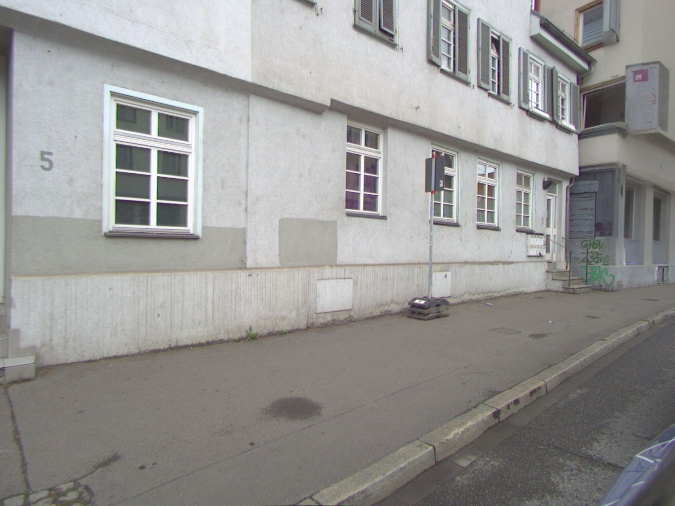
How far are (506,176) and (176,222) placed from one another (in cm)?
902

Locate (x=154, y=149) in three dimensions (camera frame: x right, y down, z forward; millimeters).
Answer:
(-2331, -1271, 5187)

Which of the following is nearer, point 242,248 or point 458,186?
point 242,248

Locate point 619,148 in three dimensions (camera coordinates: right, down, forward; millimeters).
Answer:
(8826, -3179, 13683)

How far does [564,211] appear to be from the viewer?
45.8ft

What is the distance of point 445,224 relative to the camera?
9.43 metres

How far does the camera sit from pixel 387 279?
313 inches

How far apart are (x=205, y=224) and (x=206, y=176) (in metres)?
0.63

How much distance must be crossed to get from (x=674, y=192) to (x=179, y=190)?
17589 mm

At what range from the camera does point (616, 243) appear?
45.3 feet

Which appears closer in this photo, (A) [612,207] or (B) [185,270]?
(B) [185,270]

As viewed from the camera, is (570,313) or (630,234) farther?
(630,234)

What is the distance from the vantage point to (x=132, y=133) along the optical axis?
16.3 feet

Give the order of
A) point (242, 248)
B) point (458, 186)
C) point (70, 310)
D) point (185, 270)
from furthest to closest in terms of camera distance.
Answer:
point (458, 186), point (242, 248), point (185, 270), point (70, 310)

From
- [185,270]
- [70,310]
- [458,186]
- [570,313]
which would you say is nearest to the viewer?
[70,310]

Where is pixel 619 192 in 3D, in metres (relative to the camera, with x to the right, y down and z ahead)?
(8.86, -1.84, 13.74)

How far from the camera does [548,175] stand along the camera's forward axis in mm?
12912

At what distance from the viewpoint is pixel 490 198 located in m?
10.9

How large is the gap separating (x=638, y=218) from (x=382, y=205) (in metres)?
11.4

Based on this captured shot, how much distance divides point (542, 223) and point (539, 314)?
516 centimetres

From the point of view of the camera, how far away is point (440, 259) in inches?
366

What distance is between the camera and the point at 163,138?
523 cm

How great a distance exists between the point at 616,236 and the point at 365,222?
10355 mm
